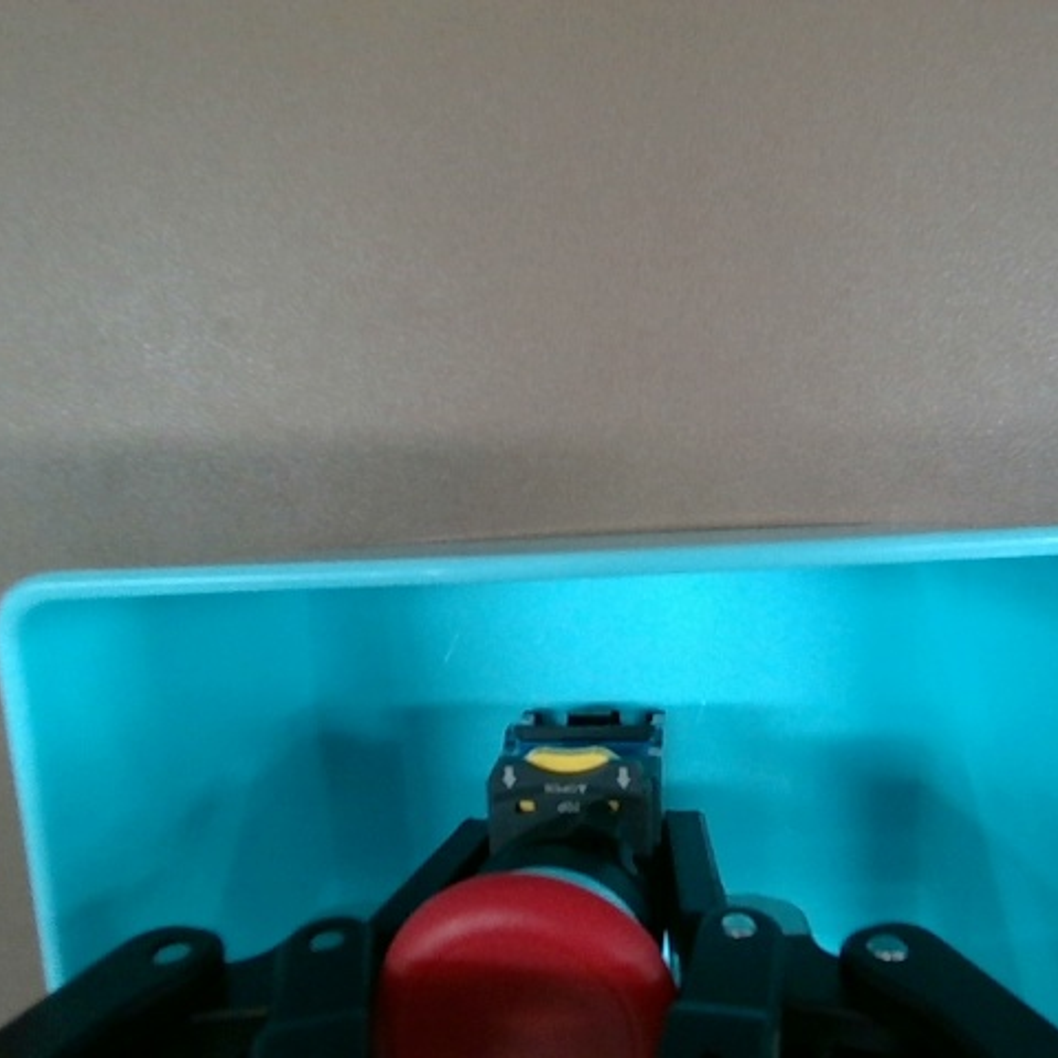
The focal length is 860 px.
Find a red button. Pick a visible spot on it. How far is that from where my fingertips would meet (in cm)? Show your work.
Where the fingertips would meet: at (579, 861), depth ~ 16.4 cm
Red button: at (523, 973), depth ~ 10.1 cm
Forward = object depth - fingertip depth = 10.1 - 16.4 = -6.3 cm
Right of the fingertips ~ -0.3 cm
Down from the fingertips ~ -1.1 cm
Distance = sqrt(forward**2 + right**2 + down**2) = sqrt((-6.3)**2 + (-0.3)**2 + (-1.1)**2) = 6.4 cm
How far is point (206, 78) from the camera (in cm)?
16.8
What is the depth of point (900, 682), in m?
0.174
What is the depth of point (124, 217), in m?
0.172
